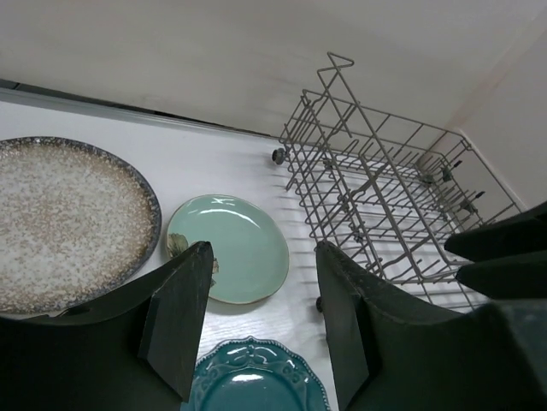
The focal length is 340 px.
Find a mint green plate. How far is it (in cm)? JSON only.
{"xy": [249, 244], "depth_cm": 55.0}
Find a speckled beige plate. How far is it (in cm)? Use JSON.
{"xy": [80, 214], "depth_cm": 46.0}
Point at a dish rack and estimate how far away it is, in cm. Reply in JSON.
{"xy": [391, 192], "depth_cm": 79.1}
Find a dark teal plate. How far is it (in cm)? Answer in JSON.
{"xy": [249, 374], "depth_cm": 42.3}
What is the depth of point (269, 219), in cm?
58.4
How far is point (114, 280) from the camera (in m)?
0.42
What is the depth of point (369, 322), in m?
0.07
